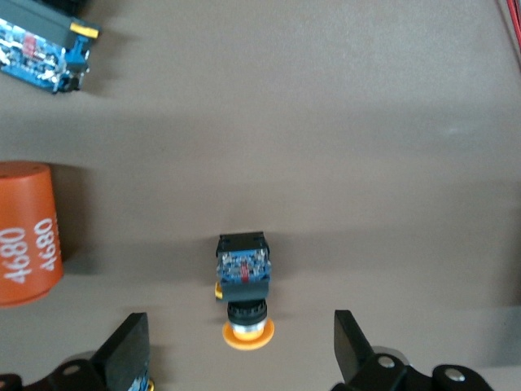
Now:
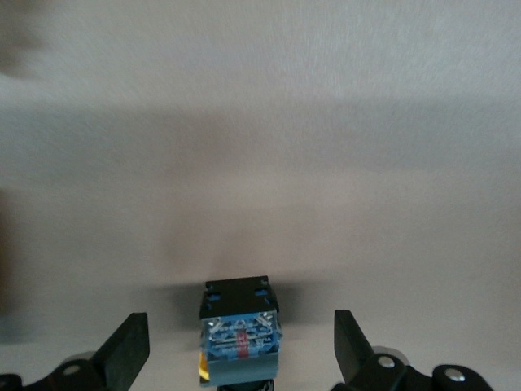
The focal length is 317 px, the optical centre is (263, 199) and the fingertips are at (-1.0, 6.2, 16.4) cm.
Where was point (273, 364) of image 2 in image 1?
[265, 288]
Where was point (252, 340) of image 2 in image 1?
[251, 270]
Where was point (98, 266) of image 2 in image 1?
[146, 222]
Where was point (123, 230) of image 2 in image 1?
[164, 197]
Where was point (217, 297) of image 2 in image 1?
[228, 243]
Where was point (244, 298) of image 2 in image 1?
[246, 242]
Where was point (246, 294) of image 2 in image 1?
[247, 240]
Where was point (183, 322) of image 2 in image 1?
[204, 263]
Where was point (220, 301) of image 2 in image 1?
[229, 244]
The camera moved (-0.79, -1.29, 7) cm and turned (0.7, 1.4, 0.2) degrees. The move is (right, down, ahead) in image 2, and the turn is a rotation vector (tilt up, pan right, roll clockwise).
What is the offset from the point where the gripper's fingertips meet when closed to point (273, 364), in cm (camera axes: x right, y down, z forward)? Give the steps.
In image 1: (265, 288)
Lens distortion: small
Corrected for the turn = (265, 288) rotated by (-0.7, -1.4, -0.2) degrees = (258, 292)
Disparity in y = 292 - 364 = -72 px
Pixels from centre = 292 - 199 = 93 px
Depth = (focal length * move down - pixels from centre * move ahead) / disparity = (317 * (-1.29) - 93 * 7) / (-72) = (-408.93 - 651) / (-72) = -1059.93 / (-72) = 14.7 cm
Right of the camera: about 0.5 cm
Down from the camera: about 7.8 cm
Offset = (right, down, depth) - fingertips = (0.5, 7.8, 14.7) - (-1.0, 6.2, 16.4) = (1.5, 1.6, -1.7) cm
Between the fingers? maybe
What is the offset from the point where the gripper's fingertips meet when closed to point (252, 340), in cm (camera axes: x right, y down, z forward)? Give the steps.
In image 1: (251, 270)
Lens distortion: small
Corrected for the turn = (251, 270) rotated by (-0.7, -1.4, -0.2) degrees = (243, 274)
Disparity in y = 274 - 340 = -66 px
Pixels from centre = 274 - 199 = 75 px
Depth = (focal length * move down - pixels from centre * move ahead) / disparity = (317 * (-1.29) - 75 * 7) / (-66) = (-408.93 - 525) / (-66) = -933.93 / (-66) = 14.2 cm
Right of the camera = (x - centre x) * depth / focal length = (252 - 263) * 14.2 / 317 = -0.5 cm
Down from the camera = (y - centre y) * depth / focal length = (340 - 199) * 14.2 / 317 = 6.3 cm
Offset = (right, down, depth) - fingertips = (-0.5, 6.3, 14.2) - (-1.0, 6.2, 16.4) = (0.5, 0.1, -2.2) cm
Between the fingers? yes
